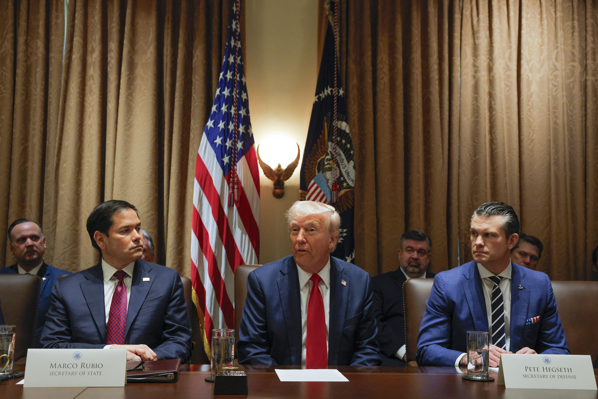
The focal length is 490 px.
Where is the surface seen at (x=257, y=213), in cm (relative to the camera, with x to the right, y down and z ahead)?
(-34, 11, 404)

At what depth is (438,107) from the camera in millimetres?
4195

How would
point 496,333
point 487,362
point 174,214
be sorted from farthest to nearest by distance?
point 174,214
point 496,333
point 487,362

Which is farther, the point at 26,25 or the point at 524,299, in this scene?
the point at 26,25

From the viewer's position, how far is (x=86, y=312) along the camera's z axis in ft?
8.23

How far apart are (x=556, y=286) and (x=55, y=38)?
418cm

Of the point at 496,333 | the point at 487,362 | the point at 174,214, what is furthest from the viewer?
the point at 174,214

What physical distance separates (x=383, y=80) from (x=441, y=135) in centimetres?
69

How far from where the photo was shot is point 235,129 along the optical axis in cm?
396

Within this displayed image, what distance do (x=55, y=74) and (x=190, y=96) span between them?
43.8 inches

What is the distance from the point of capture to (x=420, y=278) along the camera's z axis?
3.09 metres

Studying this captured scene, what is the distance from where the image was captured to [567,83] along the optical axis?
4301 mm

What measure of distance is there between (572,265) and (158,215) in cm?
350

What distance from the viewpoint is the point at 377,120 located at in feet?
13.6

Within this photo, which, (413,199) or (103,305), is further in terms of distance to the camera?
(413,199)

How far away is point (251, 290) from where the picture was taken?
2.56 meters

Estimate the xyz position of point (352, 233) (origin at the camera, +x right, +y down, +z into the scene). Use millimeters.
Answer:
(432, 277, 3977)

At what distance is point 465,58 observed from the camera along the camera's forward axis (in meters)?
4.26

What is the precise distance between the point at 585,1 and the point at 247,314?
4.10 metres

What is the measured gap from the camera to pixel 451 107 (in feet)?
14.0

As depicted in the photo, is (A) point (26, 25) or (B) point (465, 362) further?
(A) point (26, 25)

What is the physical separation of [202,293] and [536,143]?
310 cm

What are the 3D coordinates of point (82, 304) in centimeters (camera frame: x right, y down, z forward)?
(-112, 54, 252)
